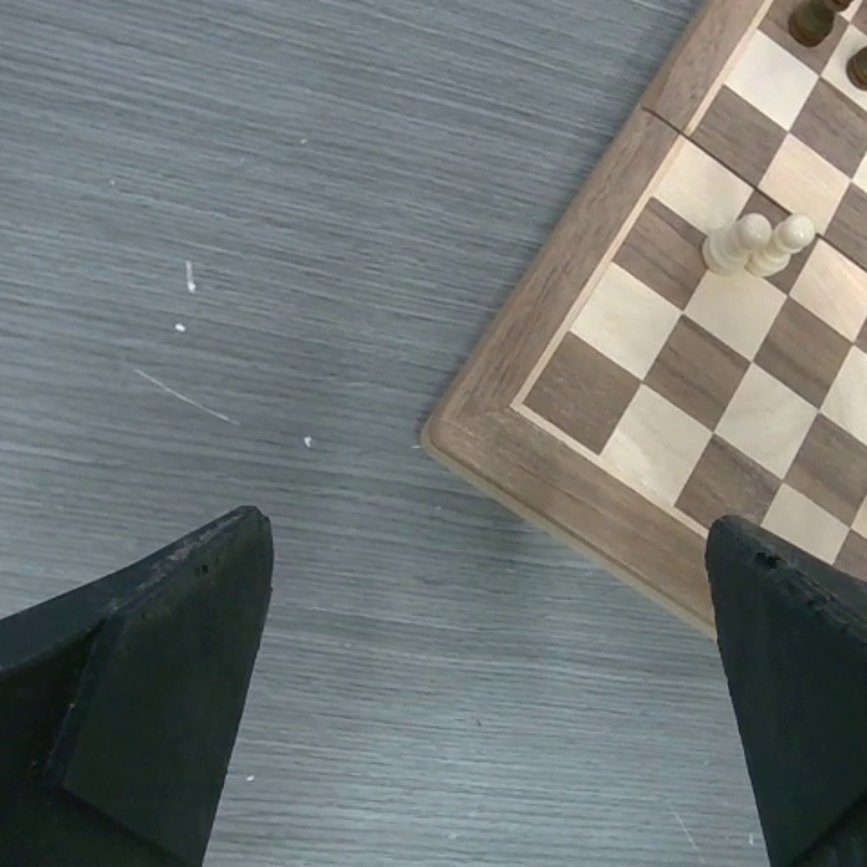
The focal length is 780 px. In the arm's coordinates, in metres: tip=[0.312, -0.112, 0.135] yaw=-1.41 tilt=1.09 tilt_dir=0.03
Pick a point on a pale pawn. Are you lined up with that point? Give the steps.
Pale pawn: pixel (741, 239)
Spot straight below the gripper: (404, 559)
Error right in the picture ~ 0.101 m
Error up in the picture ~ 0.102 m
Picture right, in the arm's axes = (cos(yaw), sin(yaw)) = (cos(-1.41), sin(-1.41)) = (0.160, -0.987)
Picture up, in the arm's axes = (-sin(yaw), cos(yaw)) = (0.987, 0.160)
Move = error right * picture right + error up * picture up = 0.101 * (0.160, -0.987) + 0.102 * (0.987, 0.160) = (0.117, -0.083) m
New position = tip + move = (0.312, -0.112) + (0.117, -0.083) = (0.429, -0.195) m
Distance to move = sqrt(0.117**2 + (-0.083)**2) = 0.143 m
Lined up (within 0.02 m)? 0.143 >= 0.02, so no
